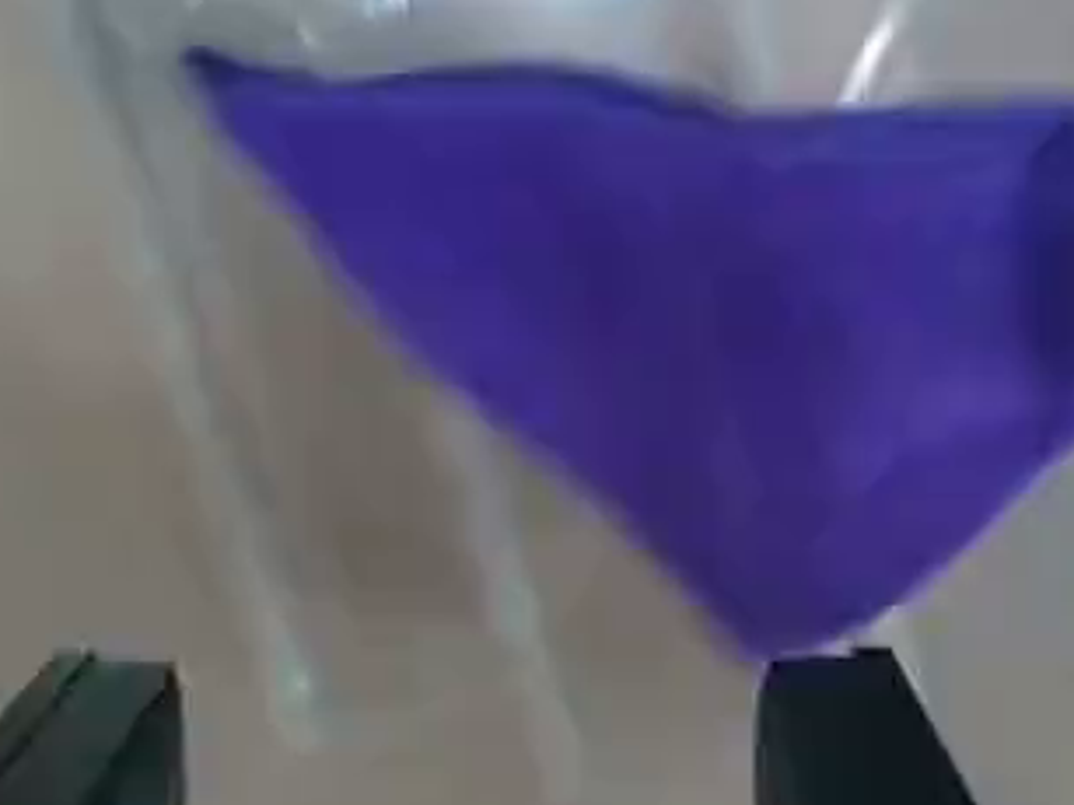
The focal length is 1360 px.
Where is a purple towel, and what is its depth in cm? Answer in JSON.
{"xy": [785, 295], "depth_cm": 28.3}
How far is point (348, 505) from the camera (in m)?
0.429
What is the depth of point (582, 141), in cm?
29.6
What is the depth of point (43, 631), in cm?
43.1
